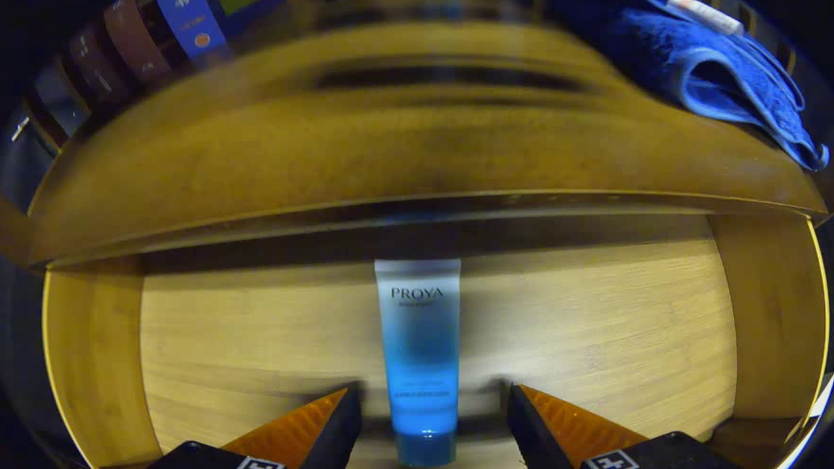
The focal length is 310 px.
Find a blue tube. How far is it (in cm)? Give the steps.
Position in the image: (420, 360)
Opposite edges: (385, 363), (459, 363)
Size in pixels = 459 - 385 = 74 px
True size ~ 3.3 cm
Depth = focal length * true size / size in pixels = 310 * 3.3 / 74 = 13.8 cm
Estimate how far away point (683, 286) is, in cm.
16.8
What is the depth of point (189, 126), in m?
0.088
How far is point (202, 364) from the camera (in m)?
0.164
